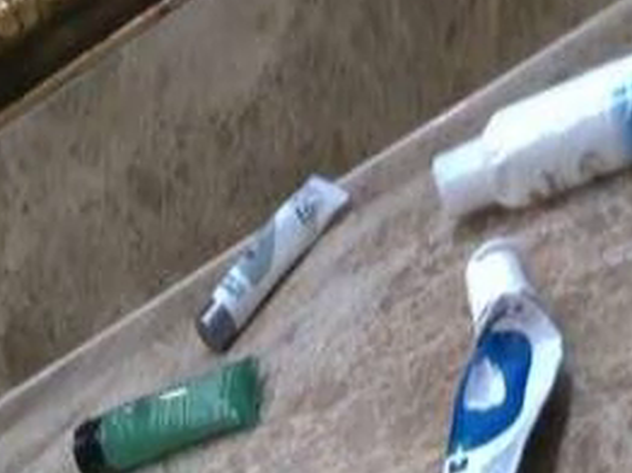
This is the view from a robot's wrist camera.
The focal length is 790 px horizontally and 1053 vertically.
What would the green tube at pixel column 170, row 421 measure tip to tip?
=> 0.101 m
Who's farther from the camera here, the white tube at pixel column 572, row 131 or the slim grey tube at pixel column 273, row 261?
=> The slim grey tube
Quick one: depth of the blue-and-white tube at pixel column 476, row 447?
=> 0.303 m
